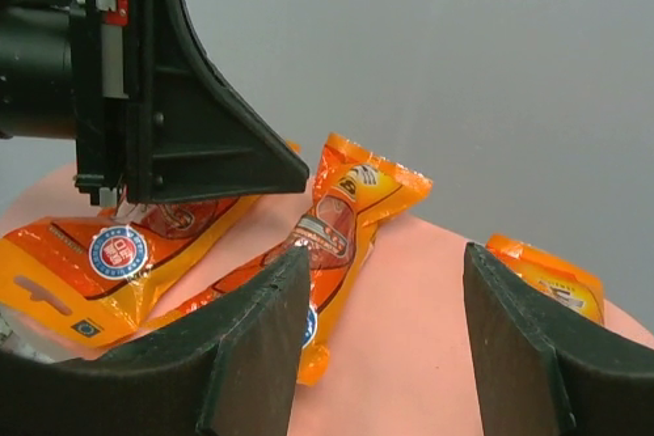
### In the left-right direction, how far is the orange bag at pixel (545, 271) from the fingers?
8.7cm right

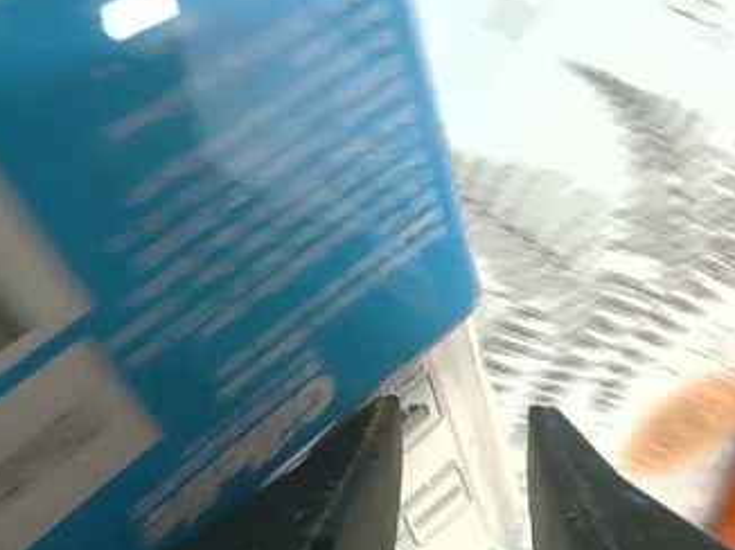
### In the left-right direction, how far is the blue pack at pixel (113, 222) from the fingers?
3.2cm left

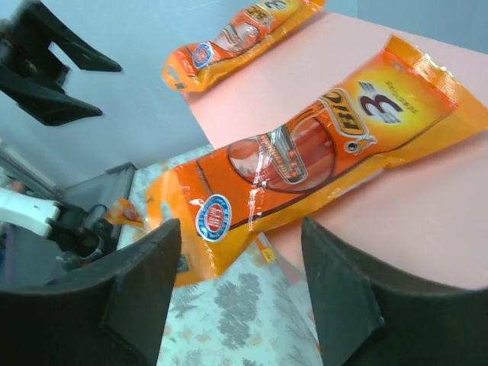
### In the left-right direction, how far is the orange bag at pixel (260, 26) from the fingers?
1.6cm right

